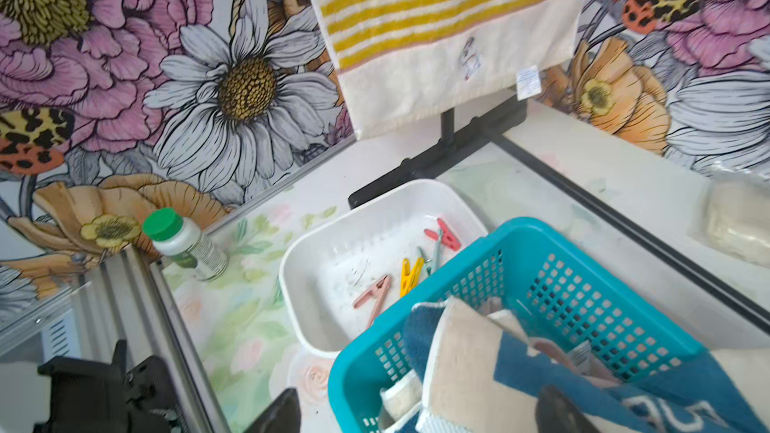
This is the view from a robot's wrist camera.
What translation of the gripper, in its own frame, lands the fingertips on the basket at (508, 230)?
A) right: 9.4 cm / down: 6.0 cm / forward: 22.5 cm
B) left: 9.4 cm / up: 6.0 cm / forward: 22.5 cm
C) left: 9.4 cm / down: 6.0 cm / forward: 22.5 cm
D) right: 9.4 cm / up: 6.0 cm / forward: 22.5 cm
A)

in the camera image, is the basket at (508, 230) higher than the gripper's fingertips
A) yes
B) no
A)

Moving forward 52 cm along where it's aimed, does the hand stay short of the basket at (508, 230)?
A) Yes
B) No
B)

